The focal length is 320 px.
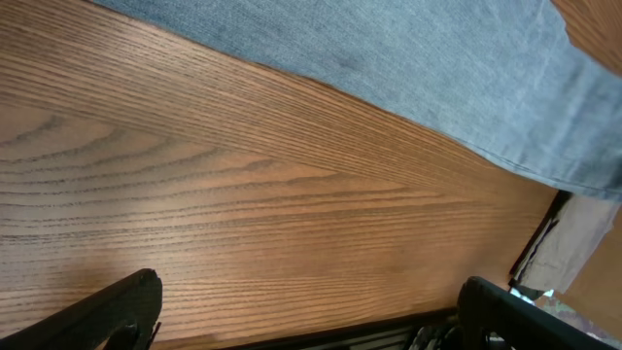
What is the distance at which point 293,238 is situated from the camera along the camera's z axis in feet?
1.015

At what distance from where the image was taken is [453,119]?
1.159 feet

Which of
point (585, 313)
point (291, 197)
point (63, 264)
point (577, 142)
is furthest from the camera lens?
point (585, 313)

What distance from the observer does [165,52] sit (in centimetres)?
19.4

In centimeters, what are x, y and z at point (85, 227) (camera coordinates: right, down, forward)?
(-15.3, 3.4, 21.1)

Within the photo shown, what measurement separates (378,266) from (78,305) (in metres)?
0.371

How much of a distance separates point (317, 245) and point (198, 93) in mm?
192

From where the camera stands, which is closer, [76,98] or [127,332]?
[127,332]

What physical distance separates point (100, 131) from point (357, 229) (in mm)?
256

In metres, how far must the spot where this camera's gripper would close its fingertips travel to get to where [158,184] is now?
0.170

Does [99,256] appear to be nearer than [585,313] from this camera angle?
Yes

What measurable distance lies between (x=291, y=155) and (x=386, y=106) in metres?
0.105

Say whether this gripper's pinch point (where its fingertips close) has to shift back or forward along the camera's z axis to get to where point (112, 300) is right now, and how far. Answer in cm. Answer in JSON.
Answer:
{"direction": "back", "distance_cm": 2.2}

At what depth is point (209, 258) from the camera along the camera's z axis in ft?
0.886

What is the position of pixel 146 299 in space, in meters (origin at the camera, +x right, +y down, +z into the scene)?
(-0.046, 0.035, 0.088)

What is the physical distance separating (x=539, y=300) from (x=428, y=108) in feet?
2.510

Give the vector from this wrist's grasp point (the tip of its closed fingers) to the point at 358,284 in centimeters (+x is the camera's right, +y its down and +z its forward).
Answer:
(5.9, 10.2, 30.0)

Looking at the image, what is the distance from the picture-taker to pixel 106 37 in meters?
0.176

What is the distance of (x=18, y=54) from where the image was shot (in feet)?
0.532

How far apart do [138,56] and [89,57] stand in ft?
0.081

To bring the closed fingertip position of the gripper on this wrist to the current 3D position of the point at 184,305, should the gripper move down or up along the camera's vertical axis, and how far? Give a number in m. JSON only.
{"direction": "down", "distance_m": 0.081}

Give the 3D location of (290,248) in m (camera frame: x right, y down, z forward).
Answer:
(-0.022, 0.071, 0.313)

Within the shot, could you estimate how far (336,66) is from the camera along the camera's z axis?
256mm

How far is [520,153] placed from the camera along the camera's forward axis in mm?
462

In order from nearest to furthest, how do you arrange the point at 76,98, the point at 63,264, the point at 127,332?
the point at 127,332
the point at 76,98
the point at 63,264

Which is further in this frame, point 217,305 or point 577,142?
point 577,142

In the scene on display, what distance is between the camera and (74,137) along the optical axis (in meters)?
0.188
